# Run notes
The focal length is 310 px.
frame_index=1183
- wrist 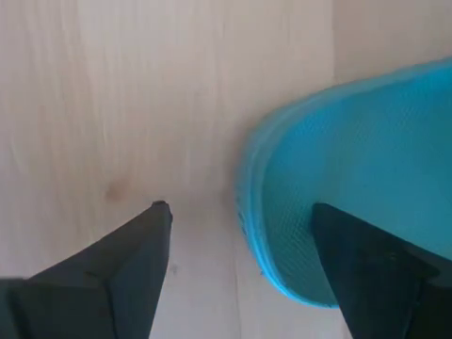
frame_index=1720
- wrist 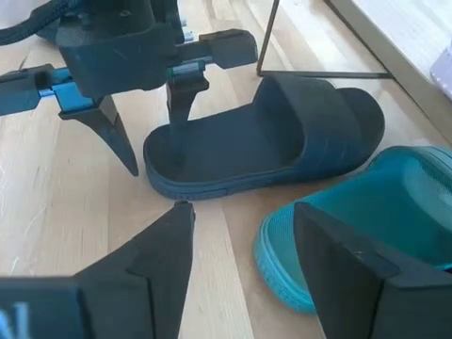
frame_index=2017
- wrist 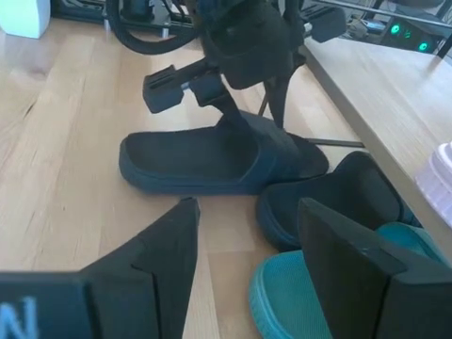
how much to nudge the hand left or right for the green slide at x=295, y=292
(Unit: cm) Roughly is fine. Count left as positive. -5
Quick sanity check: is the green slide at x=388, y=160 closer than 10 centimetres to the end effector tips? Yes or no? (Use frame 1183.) yes
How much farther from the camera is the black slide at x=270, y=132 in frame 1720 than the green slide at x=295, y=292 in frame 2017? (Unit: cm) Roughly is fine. 4
